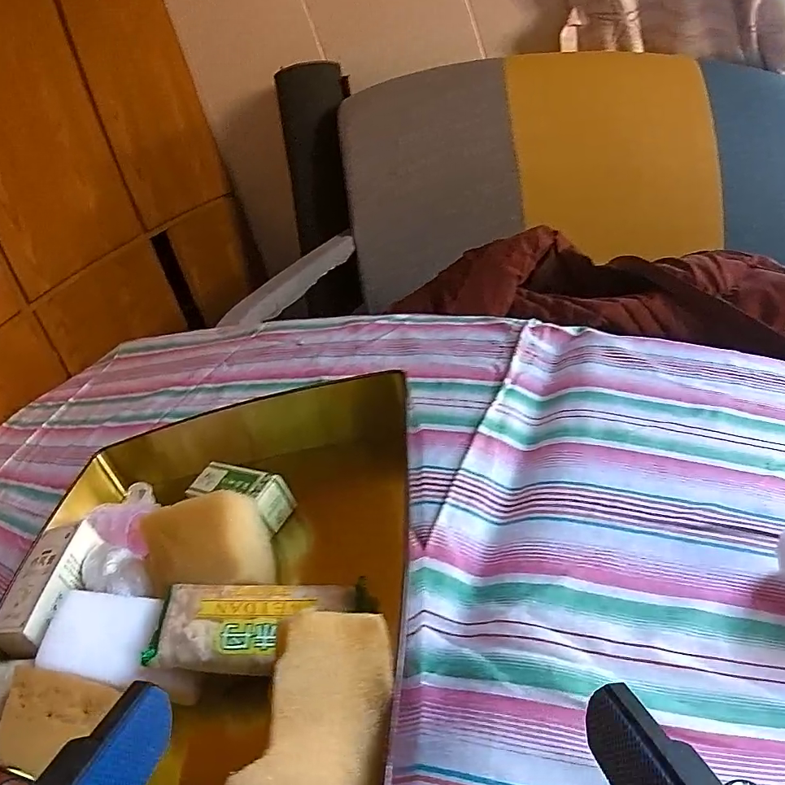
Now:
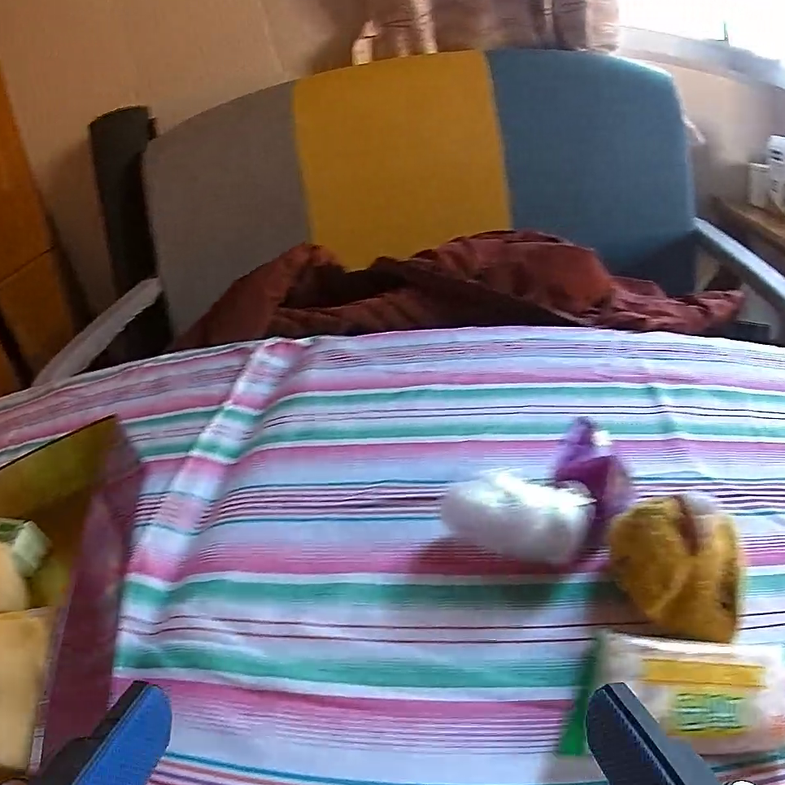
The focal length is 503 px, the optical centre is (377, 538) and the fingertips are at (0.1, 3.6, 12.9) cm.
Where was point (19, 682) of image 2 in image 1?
[351, 700]
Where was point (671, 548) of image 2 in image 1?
out of view
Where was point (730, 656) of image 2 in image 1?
out of view
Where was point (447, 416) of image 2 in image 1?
[743, 444]
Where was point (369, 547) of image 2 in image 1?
[706, 573]
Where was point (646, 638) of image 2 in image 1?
out of view
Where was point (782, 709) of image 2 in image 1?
out of view
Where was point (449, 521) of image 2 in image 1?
[784, 562]
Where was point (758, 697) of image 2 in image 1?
out of view
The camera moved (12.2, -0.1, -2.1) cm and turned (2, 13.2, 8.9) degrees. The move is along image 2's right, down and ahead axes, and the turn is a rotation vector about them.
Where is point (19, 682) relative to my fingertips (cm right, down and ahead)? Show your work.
Same point in image 1: (351, 700)
Lens distortion: too large to triangulate
Estimated depth ≈ 17.3 cm
Right of the camera ≈ -15.7 cm
Down from the camera ≈ 6.3 cm
Offset = (right, down, depth) − fingertips = (-15.7, 6.3, 17.3) − (0.1, 3.6, 12.9) = (-15.8, 2.7, 4.4) cm
Would closing now pinch that exact spot? no
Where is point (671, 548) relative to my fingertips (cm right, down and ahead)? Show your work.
Same point in image 1: out of view, so can't triangulate
Estimated depth ≈ 19.2 cm
Right of the camera ≈ 12.8 cm
Down from the camera ≈ 0.5 cm
Offset = (right, down, depth) − fingertips = (12.8, 0.5, 19.2) − (0.1, 3.6, 12.9) = (12.7, -3.1, 6.3) cm
Would closing now pinch that exact spot? no
